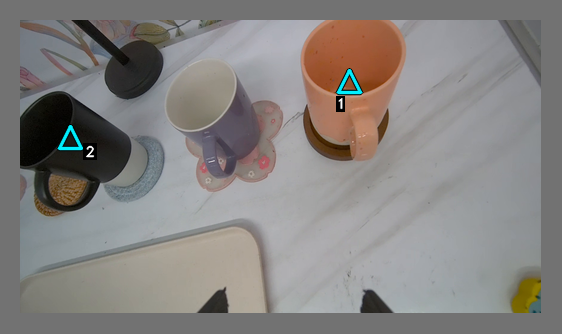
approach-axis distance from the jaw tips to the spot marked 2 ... 15.4 cm
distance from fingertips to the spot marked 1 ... 24.7 cm
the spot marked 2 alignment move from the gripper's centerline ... 23.5 cm to the left, then 3.7 cm up
